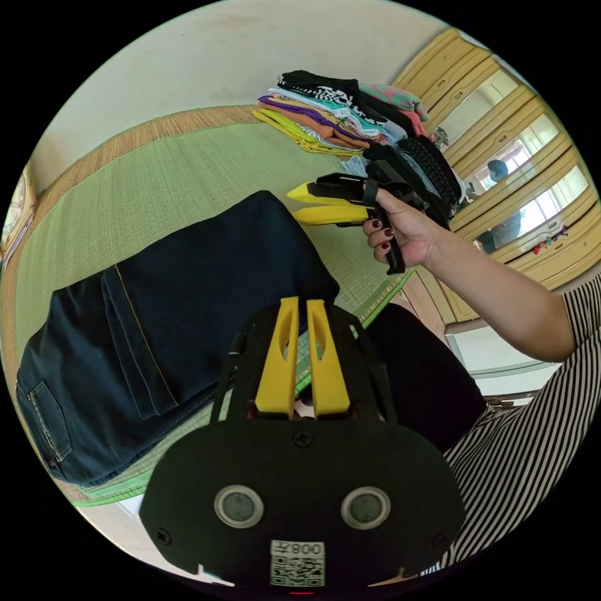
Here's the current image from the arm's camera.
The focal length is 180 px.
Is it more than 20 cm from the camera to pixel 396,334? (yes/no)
yes
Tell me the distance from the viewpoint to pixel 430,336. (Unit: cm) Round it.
roughly 29 cm
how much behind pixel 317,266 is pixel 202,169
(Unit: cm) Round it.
roughly 7 cm
